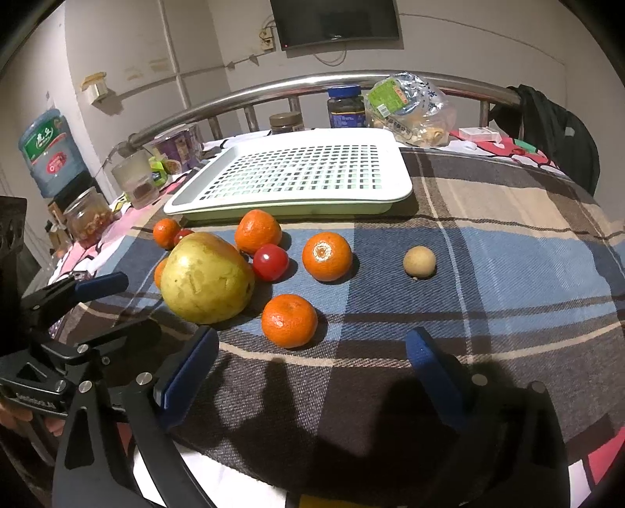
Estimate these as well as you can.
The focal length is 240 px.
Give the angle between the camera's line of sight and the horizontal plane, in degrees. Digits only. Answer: 43
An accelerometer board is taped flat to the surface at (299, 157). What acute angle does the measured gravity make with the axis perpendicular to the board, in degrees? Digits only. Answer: 1
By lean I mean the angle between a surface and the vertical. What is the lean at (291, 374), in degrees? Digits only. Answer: 90
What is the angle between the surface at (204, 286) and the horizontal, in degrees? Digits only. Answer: 59
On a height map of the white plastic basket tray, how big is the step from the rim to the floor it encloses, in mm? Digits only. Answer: 27
